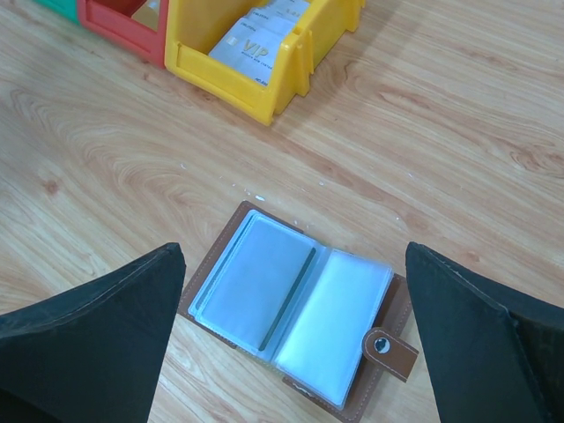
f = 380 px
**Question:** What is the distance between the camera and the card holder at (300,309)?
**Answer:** 10.9 inches

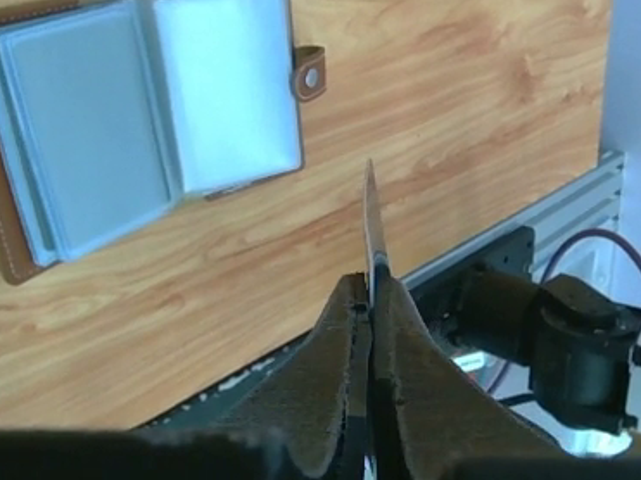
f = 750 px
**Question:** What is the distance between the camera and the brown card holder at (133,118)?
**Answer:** 12.6 inches

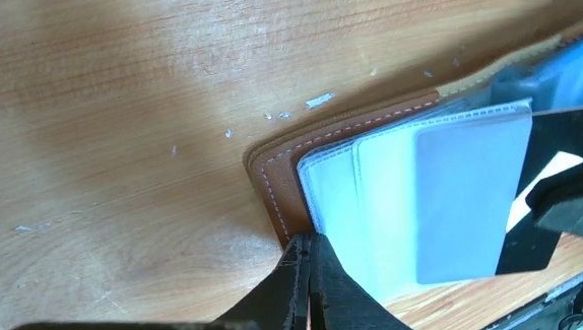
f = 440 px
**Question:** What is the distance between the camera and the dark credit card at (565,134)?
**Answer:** 5.2 inches

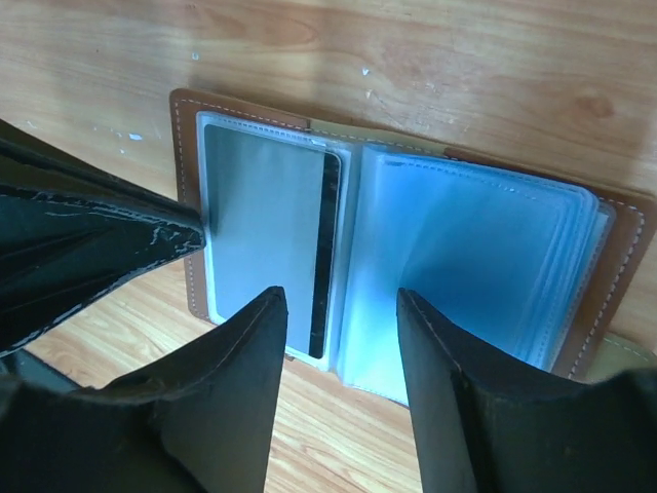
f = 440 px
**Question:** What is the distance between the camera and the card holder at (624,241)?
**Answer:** 4.4 inches

